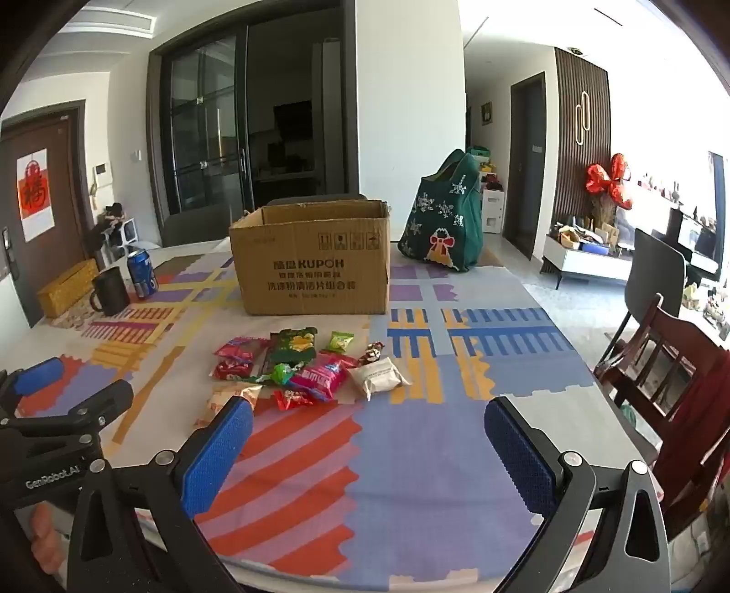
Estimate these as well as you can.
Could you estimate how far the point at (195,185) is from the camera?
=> 160.4 cm
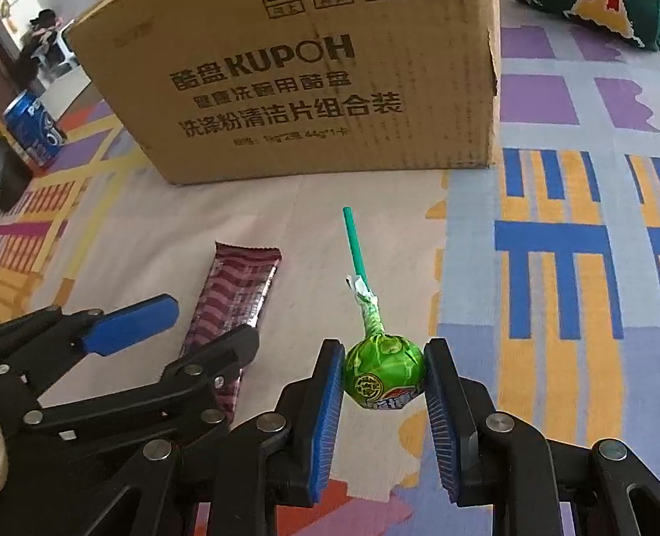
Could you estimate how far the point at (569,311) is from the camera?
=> 14.7 cm
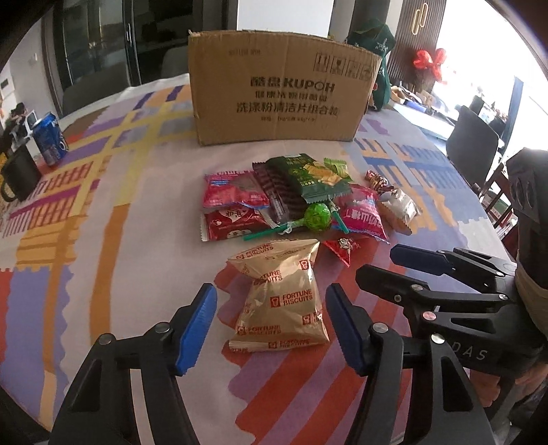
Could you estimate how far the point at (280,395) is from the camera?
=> 11.3 cm
